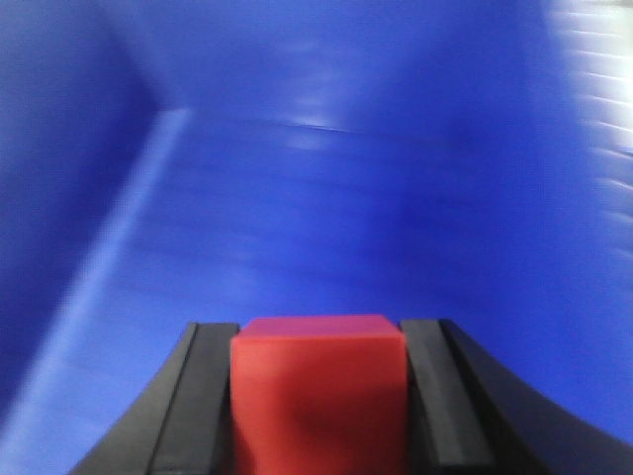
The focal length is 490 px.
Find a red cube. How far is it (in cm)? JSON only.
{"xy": [319, 381], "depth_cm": 9.6}
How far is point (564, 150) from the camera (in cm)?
25.4
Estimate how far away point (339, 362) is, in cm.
9.6
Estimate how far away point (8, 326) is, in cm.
31.7
